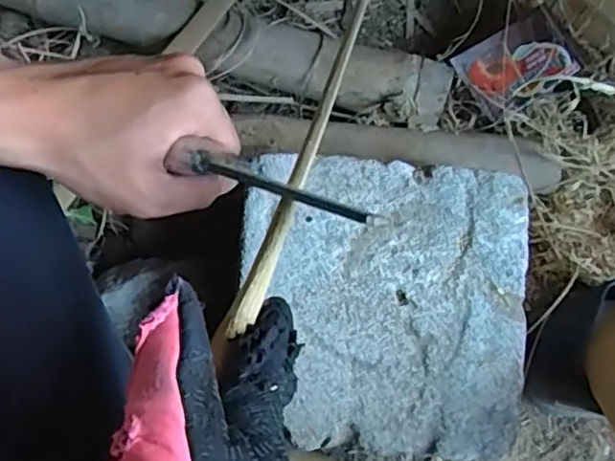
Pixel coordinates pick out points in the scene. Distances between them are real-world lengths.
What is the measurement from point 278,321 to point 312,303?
0.447 feet

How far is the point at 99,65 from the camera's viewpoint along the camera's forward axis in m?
0.310

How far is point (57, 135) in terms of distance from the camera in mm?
291

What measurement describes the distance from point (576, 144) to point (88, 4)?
1.295 ft

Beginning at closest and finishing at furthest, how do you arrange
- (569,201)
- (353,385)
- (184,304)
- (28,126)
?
(184,304), (28,126), (353,385), (569,201)

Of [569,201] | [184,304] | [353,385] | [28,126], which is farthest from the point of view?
[569,201]

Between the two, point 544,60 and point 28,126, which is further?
point 544,60

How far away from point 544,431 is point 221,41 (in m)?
0.399

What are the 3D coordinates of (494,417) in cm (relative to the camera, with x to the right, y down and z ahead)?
(12.1, 12.1, 40.5)

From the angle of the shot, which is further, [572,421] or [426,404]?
[572,421]

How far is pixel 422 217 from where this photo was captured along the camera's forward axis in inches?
16.52

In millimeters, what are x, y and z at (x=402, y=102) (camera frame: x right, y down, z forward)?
(73, -99, 483)

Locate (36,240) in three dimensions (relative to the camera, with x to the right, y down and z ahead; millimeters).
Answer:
(-132, 5, 305)

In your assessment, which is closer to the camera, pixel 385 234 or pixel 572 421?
pixel 385 234

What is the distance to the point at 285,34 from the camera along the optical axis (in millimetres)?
493

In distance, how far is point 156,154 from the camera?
0.999ft

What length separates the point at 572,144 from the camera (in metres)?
0.486

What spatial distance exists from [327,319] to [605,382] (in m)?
0.180

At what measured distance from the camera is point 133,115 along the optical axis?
296 mm

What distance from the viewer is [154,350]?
0.211m

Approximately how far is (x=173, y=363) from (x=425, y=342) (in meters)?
0.237

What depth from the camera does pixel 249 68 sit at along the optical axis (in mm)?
487

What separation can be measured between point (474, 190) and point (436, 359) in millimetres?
115
